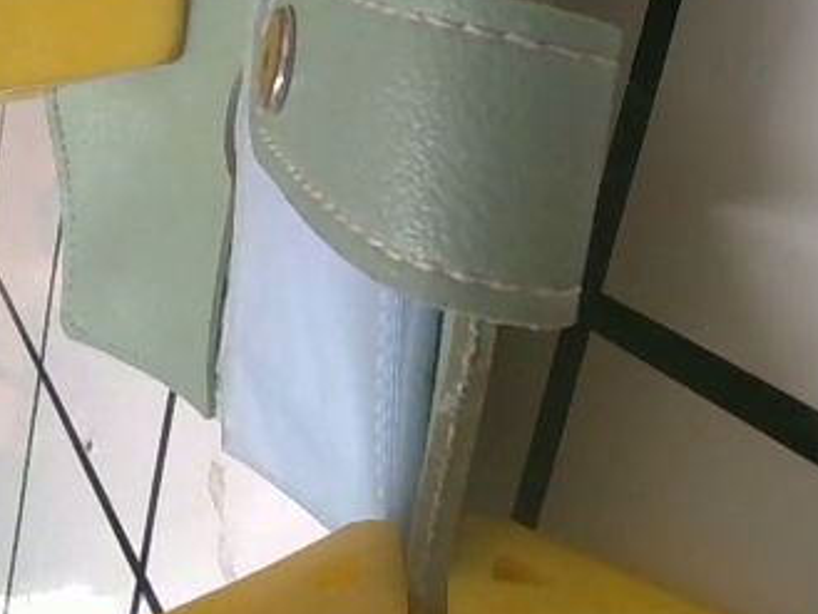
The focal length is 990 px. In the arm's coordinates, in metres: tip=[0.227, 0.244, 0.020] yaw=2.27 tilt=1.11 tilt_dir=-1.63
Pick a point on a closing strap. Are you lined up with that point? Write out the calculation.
Closing strap: pixel (428, 118)
Where the gripper would land, going straight down: (538, 563)
Gap right in the image ≈ 0.024 m (measured in the arm's xy plane; from this camera angle, the point appears left of the landing spot)
Gap up in the image ≈ 0.036 m
Image right, in the arm's axes = (cos(yaw), sin(yaw)) = (cos(2.27), sin(2.27)) = (-0.644, 0.765)
Image up, in the arm's axes = (-sin(yaw), cos(yaw)) = (-0.765, -0.644)
Move = gap right × image right + gap up × image up = 0.024 × (-0.644, 0.765) + 0.036 × (-0.765, -0.644) = (-0.043, -0.005) m
New position = tip + move = (0.227, 0.244) + (-0.043, -0.005) = (0.184, 0.239) m
Distance to move = √((-0.043)² + (-0.005)²) = 0.043 m
Lined up (within 0.02 m)? 0.043 ≥ 0.02, so no
